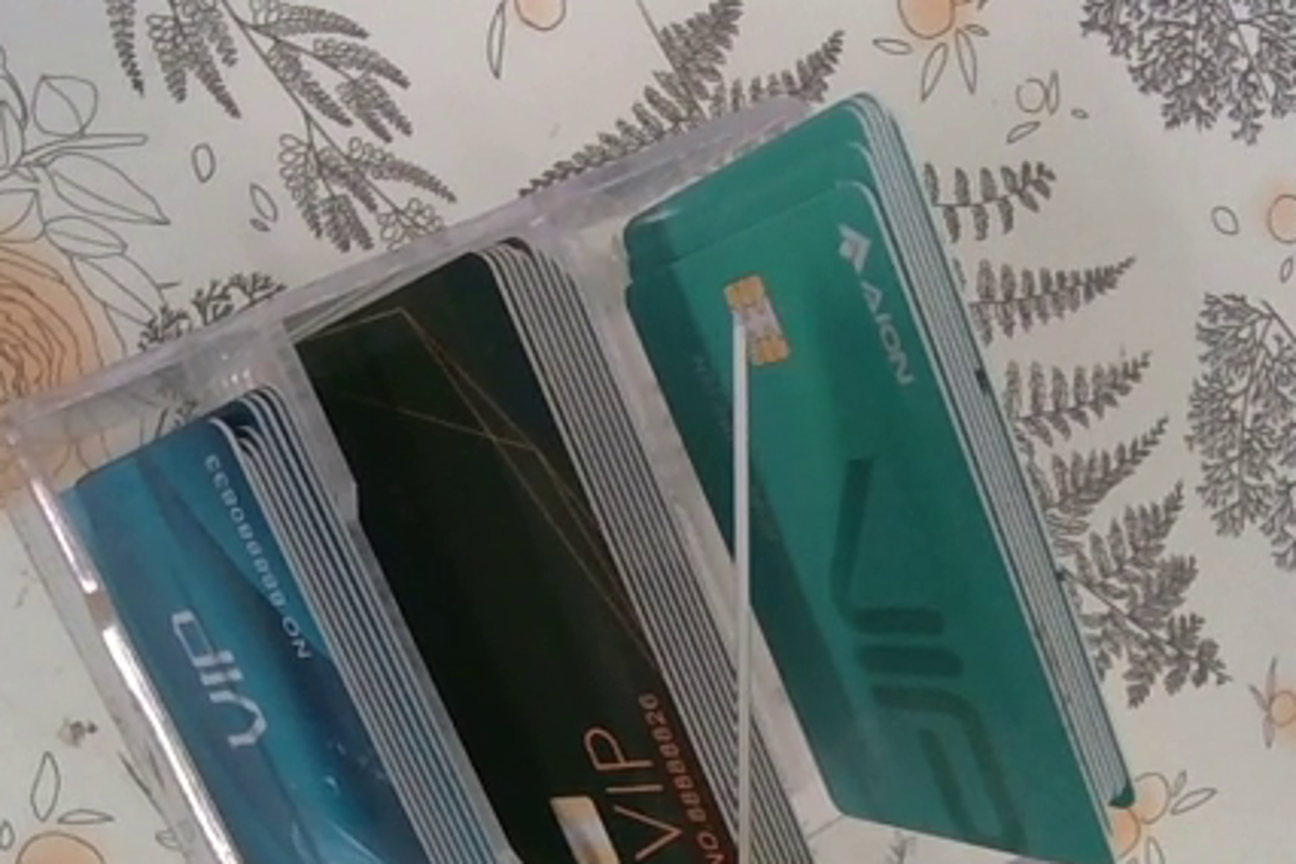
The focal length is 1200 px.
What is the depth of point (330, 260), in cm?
18.8
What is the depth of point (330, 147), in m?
0.187
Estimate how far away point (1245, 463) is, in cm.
23.1
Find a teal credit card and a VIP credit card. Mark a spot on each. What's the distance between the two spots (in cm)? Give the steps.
Teal credit card: at (911, 631), depth ≈ 14.6 cm
VIP credit card: at (479, 521), depth ≈ 14.9 cm
Gap in the image plane ≈ 5.5 cm
Depth gap = 14.9 − 14.6 = 0.3 cm
Total distance = √(gap in the image plane² + depth gap²) = √(5.5² + 0.3²) = 5.5 cm
